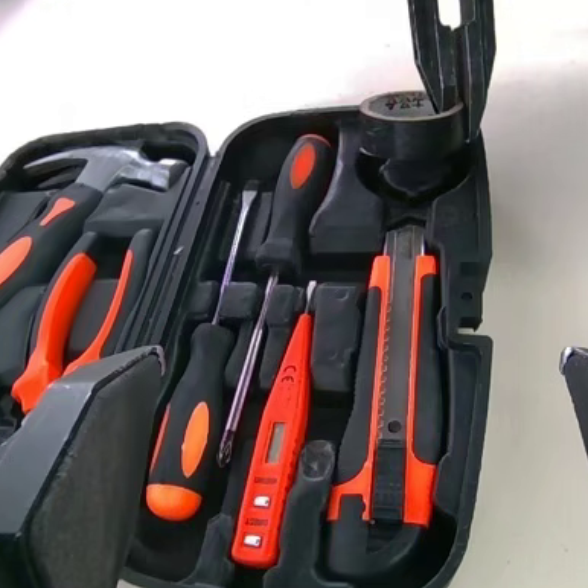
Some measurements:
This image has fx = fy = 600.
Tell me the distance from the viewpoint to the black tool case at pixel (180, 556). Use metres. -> approx. 0.221 metres
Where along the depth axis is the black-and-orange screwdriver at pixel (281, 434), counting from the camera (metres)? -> approx. 0.234 metres
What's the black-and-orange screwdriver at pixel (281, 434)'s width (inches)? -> approx. 0.7 inches
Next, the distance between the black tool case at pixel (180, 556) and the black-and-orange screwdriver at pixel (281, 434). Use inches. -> approx. 2.3 inches
